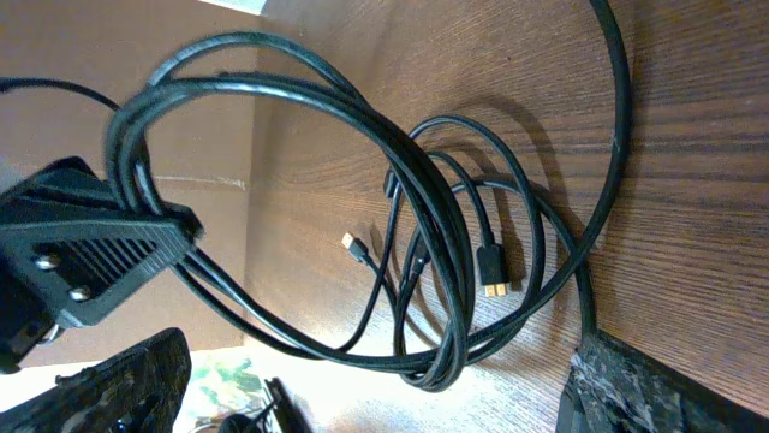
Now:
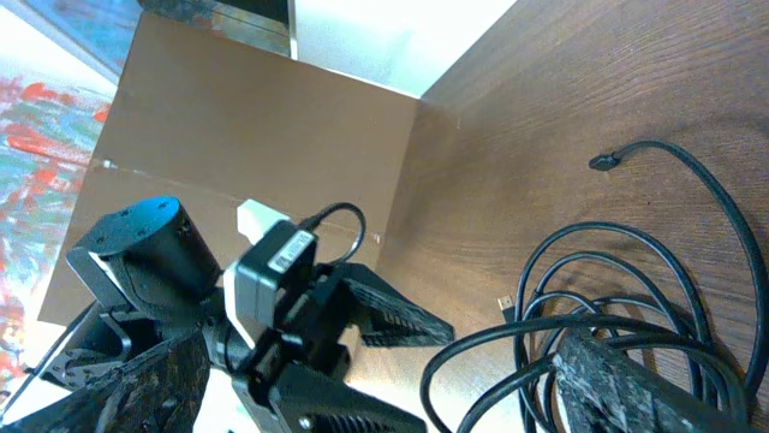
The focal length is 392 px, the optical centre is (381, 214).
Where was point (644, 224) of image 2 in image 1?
[507, 86]
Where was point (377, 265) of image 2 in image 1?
[248, 216]
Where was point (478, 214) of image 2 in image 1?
[334, 129]
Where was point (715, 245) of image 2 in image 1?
[589, 89]
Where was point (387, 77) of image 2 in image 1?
out of view
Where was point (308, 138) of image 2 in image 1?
[124, 75]
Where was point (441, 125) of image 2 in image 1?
[284, 37]
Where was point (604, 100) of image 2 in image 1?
out of view
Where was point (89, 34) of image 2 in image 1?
out of view
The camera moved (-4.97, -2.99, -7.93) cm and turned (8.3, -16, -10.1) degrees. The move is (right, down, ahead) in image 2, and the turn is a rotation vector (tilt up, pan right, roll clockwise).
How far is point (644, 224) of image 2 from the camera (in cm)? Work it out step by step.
Match in image 1: (507, 86)
Lens distortion: small
With the camera's turn undone = (507, 86) rotated by (-8.3, 16, 10.1) degrees = (655, 169)
Shift in y = 169 - 224 = -55 px
Pixels from centre = 169 - 214 = -45 px
Depth = (focal length * move down - pixels from centre * move ahead) / shift = (392 * (-2.99) - (-45) * (-7.93)) / (-55) = (-1172.08 - 356.85) / (-55) = -1528.93 / (-55) = 27.8 cm
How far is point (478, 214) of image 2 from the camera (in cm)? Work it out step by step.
Match in image 1: (334, 129)
Lens distortion: small
With the camera's turn undone = (334, 129) rotated by (-8.3, 16, 10.1) degrees = (454, 189)
Shift in y = 189 - 214 = -25 px
Pixels from centre = 189 - 214 = -25 px
Depth = (focal length * move down - pixels from centre * move ahead) / shift = (392 * (-2.99) - (-25) * (-7.93)) / (-25) = (-1172.08 - 198.25) / (-25) = -1370.33 / (-25) = 54.8 cm
